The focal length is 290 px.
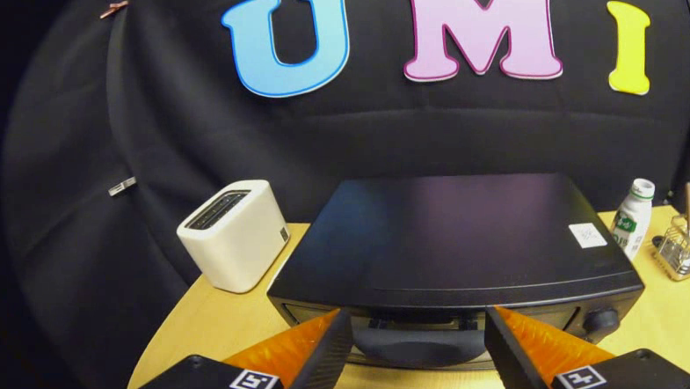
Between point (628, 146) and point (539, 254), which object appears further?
point (628, 146)

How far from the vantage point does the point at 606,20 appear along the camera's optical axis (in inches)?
13.66

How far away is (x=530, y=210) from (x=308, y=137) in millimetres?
549

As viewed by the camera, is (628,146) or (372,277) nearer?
(372,277)

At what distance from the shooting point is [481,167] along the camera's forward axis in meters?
0.633

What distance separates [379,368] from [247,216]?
358 mm

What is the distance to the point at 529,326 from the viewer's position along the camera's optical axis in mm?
97

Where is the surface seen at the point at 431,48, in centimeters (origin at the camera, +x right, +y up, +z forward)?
(16.3, 35.9, 52.4)

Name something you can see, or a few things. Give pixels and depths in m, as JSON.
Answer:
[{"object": "black toaster oven", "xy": [460, 241], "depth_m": 0.240}, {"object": "round knob", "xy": [602, 321], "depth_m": 0.143}, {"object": "green label", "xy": [633, 219], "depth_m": 0.255}, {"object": "white pop-up toaster", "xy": [236, 234], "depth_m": 0.477}]

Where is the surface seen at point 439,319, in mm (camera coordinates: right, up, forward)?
(64, -107, 186)

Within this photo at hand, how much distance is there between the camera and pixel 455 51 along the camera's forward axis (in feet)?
1.689

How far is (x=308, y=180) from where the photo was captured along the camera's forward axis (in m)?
0.750

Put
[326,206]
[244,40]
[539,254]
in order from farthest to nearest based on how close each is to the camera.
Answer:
[244,40] → [326,206] → [539,254]

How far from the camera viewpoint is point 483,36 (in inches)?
18.89

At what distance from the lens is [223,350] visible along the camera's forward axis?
0.382 metres

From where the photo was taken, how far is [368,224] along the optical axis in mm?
300

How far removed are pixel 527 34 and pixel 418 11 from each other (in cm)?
25.1

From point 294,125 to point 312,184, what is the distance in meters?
0.180
